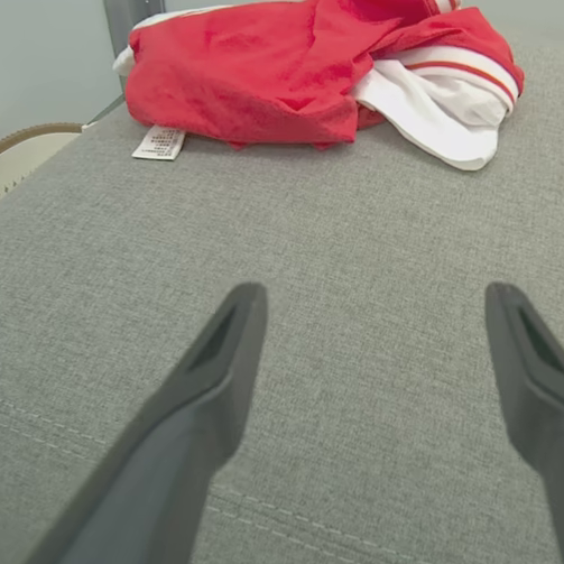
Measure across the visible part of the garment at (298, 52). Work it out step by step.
True size ≈ 23.8 cm
Endpoints: (131, 33), (522, 78)
Apparent size = sqrt((522 - 131)^2 + (78 - 33)^2) = 394 px
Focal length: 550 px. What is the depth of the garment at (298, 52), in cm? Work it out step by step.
Distance from the camera = focal length * true size / apparent size = 550 * 23.8 / 394 = 33.2 cm
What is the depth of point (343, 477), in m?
0.21
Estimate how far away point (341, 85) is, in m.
0.31
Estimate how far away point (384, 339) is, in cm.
23.7
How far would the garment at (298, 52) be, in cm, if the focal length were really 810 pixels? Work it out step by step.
Distance from the camera = focal length * true size / apparent size = 810 * 23.8 / 394 = 48.9 cm
